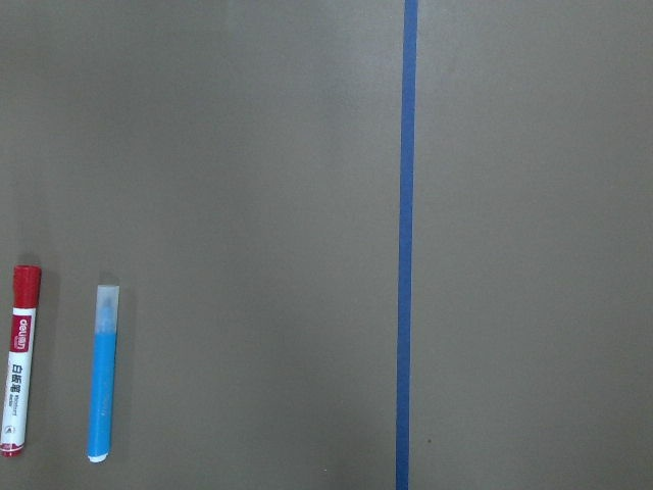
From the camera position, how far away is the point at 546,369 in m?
0.366

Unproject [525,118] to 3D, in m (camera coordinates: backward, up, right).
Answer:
(-0.361, 0.096, 0.153)

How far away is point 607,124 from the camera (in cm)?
36.2

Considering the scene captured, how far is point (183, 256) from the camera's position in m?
0.361

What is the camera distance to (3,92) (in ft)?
1.170

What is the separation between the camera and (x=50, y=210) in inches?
14.15

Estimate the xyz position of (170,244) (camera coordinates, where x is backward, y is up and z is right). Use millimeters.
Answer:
(-361, -1, -119)

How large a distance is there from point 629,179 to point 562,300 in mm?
107

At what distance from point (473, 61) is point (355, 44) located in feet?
0.300

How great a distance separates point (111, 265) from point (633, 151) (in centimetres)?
41.1

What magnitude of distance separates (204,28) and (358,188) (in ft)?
0.553

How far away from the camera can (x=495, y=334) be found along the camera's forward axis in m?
0.365

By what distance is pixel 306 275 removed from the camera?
1.188ft

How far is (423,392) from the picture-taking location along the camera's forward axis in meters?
0.365

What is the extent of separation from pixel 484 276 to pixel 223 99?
24.1 cm

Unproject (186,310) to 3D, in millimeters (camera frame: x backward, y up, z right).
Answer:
(-362, -52, -108)

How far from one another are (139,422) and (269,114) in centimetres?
25.7

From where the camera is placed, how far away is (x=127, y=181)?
0.359 metres
